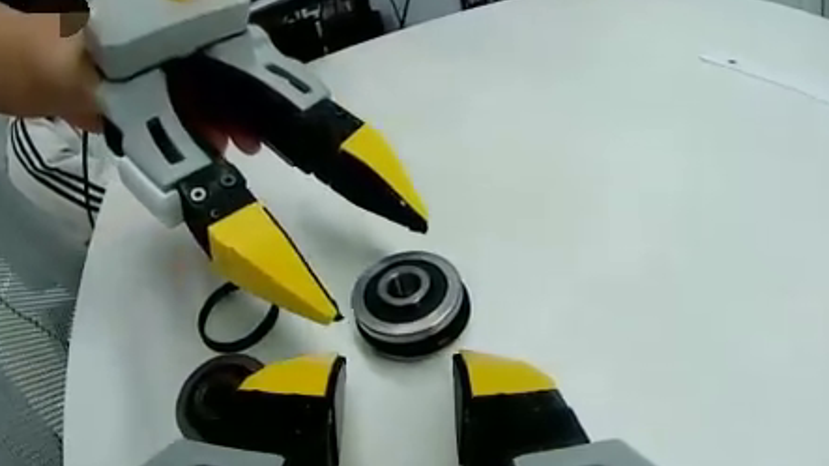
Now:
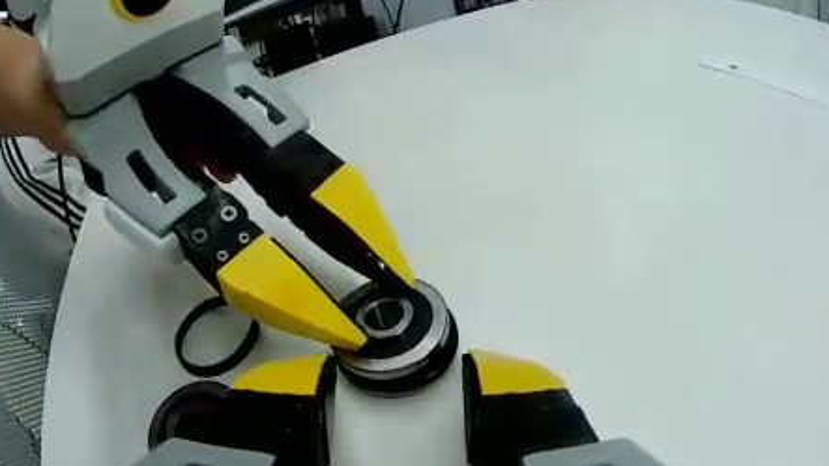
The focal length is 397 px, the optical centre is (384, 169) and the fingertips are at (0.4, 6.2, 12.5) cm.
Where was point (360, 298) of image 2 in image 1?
[381, 269]
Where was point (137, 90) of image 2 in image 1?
[166, 67]
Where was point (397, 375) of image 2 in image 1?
[411, 339]
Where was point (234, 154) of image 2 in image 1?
[263, 120]
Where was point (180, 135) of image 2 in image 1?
[207, 106]
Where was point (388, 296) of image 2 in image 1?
[407, 266]
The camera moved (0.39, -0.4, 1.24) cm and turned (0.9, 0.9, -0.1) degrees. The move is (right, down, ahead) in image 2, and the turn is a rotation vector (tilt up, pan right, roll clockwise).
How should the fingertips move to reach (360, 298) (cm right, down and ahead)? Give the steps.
Match in image 1: (381, 269)
Lens distortion: too large to triangulate
Depth by eye ≈ 13.6 cm
Right of the camera ≈ -0.9 cm
Down from the camera ≈ 4.6 cm
From the fingertips = (right, down, depth) - fingertips = (-0.9, 4.6, 13.6) - (0.4, 6.2, 12.5) = (-1.3, -1.6, 1.1) cm
Between the fingers? maybe
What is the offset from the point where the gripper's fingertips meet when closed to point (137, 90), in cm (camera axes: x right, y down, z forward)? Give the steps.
Match in image 1: (166, 67)
Lens distortion: too large to triangulate
Depth by eye ≈ 13.3 cm
Right of the camera ≈ -9.8 cm
Down from the camera ≈ -3.1 cm
From the fingertips = (right, down, depth) - fingertips = (-9.8, -3.1, 13.3) - (0.4, 6.2, 12.5) = (-10.2, -9.3, 0.8) cm
Between the fingers? no
